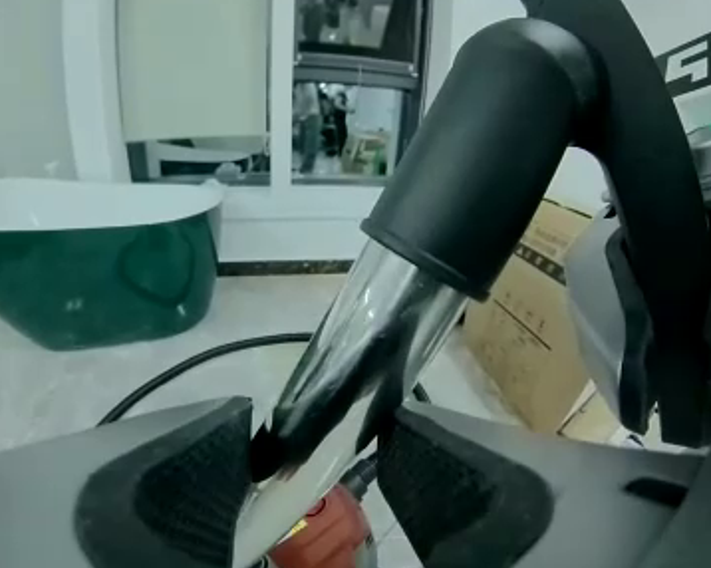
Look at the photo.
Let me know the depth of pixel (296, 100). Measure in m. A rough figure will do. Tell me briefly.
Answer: Close to 1.4 meters.
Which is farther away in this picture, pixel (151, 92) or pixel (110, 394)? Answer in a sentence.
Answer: I think pixel (151, 92).
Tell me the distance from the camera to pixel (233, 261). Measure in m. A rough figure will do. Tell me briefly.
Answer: Approximately 1.5 meters.
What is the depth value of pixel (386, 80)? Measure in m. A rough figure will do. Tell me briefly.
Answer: Estimated at 1.4 meters.
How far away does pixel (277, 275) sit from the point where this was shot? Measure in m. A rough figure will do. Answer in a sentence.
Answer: It's about 1.6 meters away.
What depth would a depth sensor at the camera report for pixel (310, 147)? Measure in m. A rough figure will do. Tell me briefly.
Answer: 1.6 meters or so.
